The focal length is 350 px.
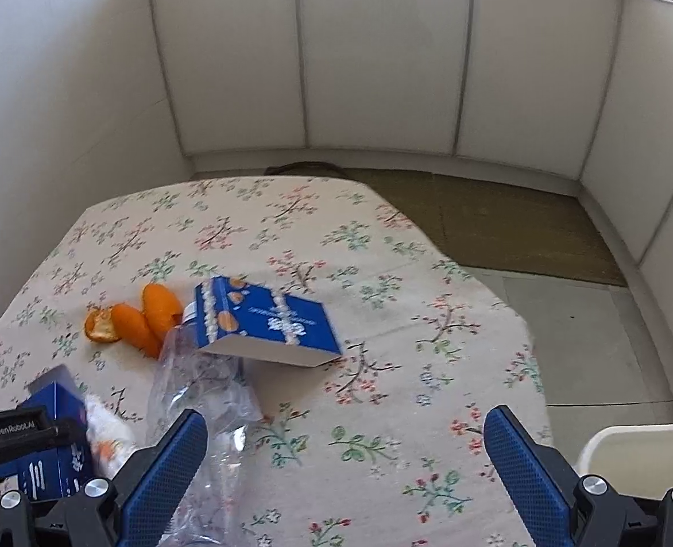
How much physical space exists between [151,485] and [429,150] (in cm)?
97.9

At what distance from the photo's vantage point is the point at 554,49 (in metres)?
0.62

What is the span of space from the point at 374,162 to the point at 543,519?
99.9 cm

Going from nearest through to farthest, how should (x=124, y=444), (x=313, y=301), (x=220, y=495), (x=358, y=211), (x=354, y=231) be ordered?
1. (x=220, y=495)
2. (x=124, y=444)
3. (x=313, y=301)
4. (x=354, y=231)
5. (x=358, y=211)

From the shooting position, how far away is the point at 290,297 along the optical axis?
0.896ft

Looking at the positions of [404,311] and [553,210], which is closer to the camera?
[404,311]

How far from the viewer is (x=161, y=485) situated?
69mm

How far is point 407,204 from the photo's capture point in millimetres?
876

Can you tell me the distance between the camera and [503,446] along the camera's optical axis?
0.09m

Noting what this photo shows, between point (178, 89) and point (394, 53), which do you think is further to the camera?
point (178, 89)

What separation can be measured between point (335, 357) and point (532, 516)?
0.658ft

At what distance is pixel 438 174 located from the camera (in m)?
0.98

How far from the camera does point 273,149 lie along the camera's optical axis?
0.99m

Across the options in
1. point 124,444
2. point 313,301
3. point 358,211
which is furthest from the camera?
point 358,211

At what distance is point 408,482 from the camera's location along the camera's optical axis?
7.42 inches

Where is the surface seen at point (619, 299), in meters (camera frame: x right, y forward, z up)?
(0.658, 0.629, -0.038)

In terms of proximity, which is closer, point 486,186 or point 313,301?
point 313,301

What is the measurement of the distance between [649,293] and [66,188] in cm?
126.3

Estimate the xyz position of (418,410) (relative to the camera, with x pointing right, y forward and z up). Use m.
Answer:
(0.056, 0.224, -0.092)

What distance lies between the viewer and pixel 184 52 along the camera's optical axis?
76.2 centimetres

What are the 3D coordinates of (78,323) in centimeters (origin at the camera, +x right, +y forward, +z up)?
(-26.6, 29.2, -4.3)

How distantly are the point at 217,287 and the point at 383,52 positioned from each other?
2.520 feet

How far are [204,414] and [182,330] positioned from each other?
0.198ft
